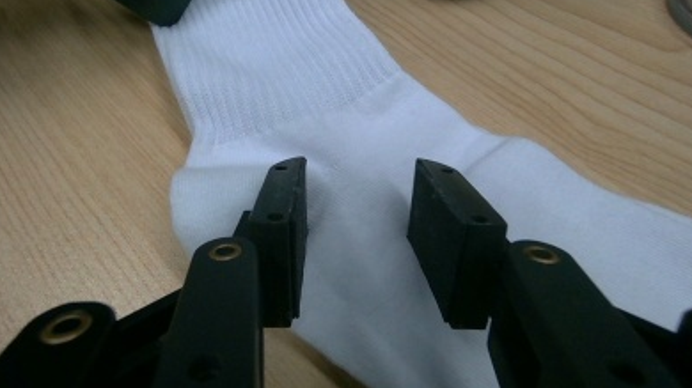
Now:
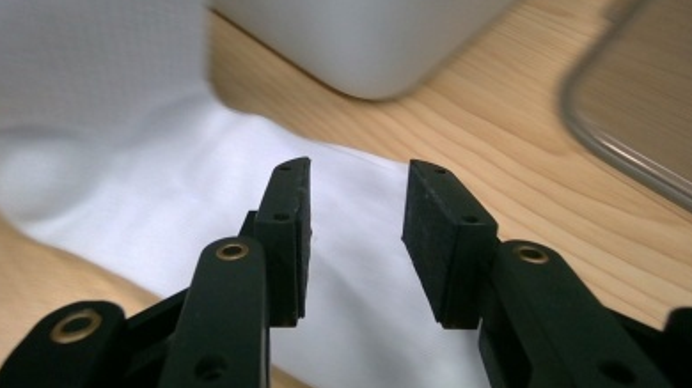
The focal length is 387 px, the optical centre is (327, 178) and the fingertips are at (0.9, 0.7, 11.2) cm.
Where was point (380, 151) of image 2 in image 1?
[463, 45]
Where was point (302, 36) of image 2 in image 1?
out of view
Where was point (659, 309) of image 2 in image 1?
out of view
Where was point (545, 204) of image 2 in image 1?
[658, 99]
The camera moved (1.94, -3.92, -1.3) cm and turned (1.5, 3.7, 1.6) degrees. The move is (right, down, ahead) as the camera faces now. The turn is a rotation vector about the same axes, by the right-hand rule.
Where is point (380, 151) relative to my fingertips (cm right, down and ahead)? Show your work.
Match in image 1: (463, 45)
Lens distortion: small
With the camera's turn undone = (463, 45) rotated by (-1.5, -3.7, -1.6) degrees = (431, 55)
Disparity in y = 55 - 151 = -96 px
Pixels from centre = 55 - 178 = -123 px
Depth = (focal length * move down - pixels from centre * move ahead) / disparity = (387 * (-3.92) - (-123) * (-1.3)) / (-96) = (-1517.04 - 159.9) / (-96) = -1676.94 / (-96) = 17.5 cm
Right of the camera = (x - centre x) * depth / focal length = (380 - 327) * 17.5 / 387 = 2.4 cm
Down from the camera = (y - centre y) * depth / focal length = (151 - 178) * 17.5 / 387 = -1.2 cm
From the fingertips = (right, down, depth) - fingertips = (2.4, -1.2, 17.5) - (0.9, 0.7, 11.2) = (1.5, -1.9, 6.3) cm
If I closed now, would that point be between the fingertips? no
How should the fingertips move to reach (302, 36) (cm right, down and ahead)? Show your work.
Match in image 1: out of view, so can't triangulate
Estimated depth: about 17.4 cm
Right of the camera = (x - centre x) * depth / focal length = (302 - 327) * 17.4 / 387 = -1.1 cm
Down from the camera = (y - centre y) * depth / focal length = (36 - 178) * 17.4 / 387 = -6.4 cm
From the fingertips = (right, down, depth) - fingertips = (-1.1, -6.4, 17.4) - (0.9, 0.7, 11.2) = (-2.0, -7.1, 6.2) cm
If I closed now, would that point be between the fingertips? no
